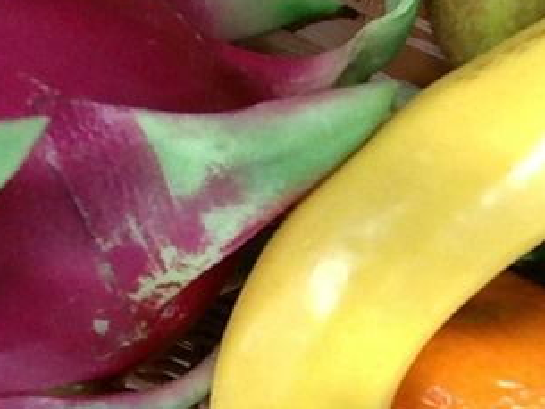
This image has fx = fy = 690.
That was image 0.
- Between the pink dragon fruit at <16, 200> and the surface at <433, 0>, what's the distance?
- About 10.6 cm.
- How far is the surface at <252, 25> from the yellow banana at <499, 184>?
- About 10.4 cm.
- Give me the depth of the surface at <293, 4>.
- About 20.6 cm.
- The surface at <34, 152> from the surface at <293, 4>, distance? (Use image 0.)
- About 10.3 cm.
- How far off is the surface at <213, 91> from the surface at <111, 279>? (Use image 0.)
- About 4.6 cm.
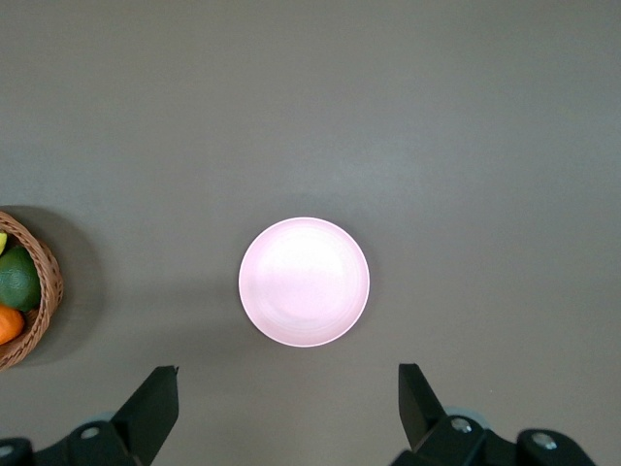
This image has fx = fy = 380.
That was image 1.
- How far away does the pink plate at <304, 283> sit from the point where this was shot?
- About 57.9 cm.
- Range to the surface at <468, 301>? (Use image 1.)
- About 59.1 cm.
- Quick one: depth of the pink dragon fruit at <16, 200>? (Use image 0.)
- About 13.0 cm.
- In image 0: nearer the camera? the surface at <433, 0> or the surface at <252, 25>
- The surface at <433, 0>.
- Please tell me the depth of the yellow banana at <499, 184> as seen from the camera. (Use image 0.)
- About 12.5 cm.
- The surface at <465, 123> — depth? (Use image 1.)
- About 57.7 cm.
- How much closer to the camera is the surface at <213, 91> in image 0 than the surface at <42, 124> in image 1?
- 41.3 cm.
